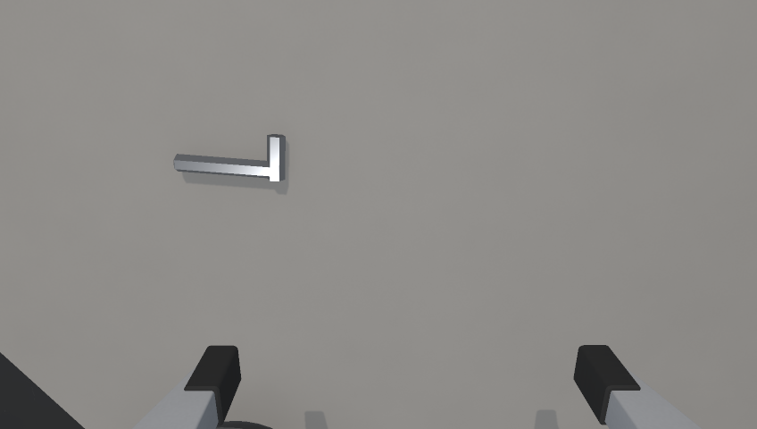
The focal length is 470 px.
Give me the fingertip distance to the hex key near (238, 165). (Unit: cm) Leave out the unit.
Answer: 10.2
Depth to the spot at pixel (477, 29), please. (Unit: cm) Leave out the unit.
Answer: 17.8
Tell me which way, left or right, the TCP should go for the spot at pixel (719, 194).
Answer: right
Does the spot at pixel (366, 66) appear on the right-hand side relative to the gripper?
Answer: No.
